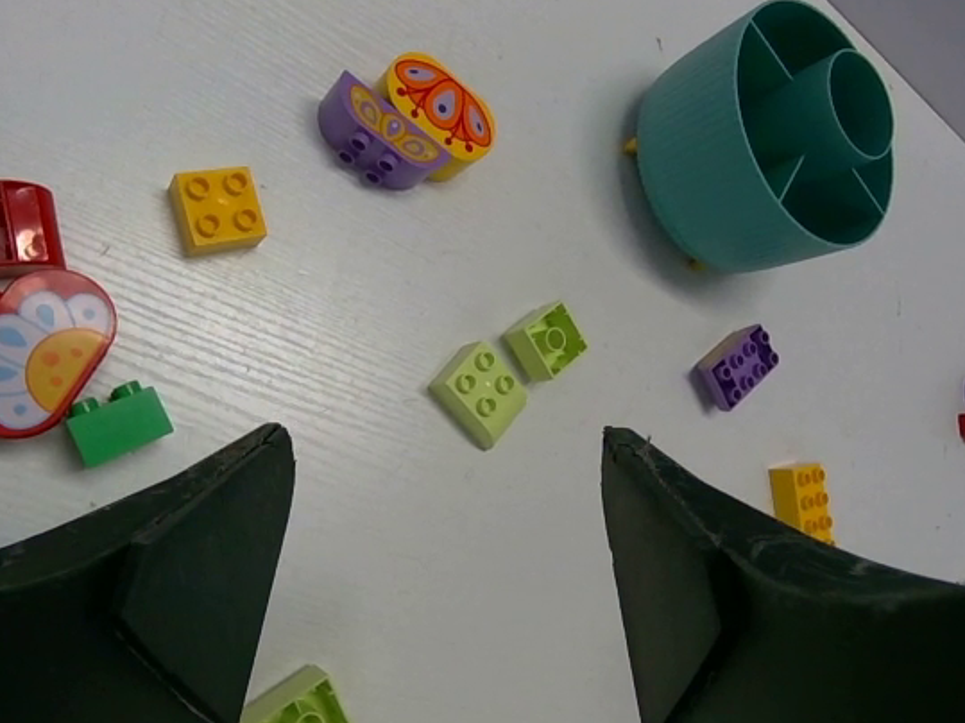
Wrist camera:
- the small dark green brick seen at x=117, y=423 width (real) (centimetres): 2.1
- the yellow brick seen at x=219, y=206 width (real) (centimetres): 3.5
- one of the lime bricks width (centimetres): 4.4
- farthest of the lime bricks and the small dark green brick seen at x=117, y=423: lime bricks
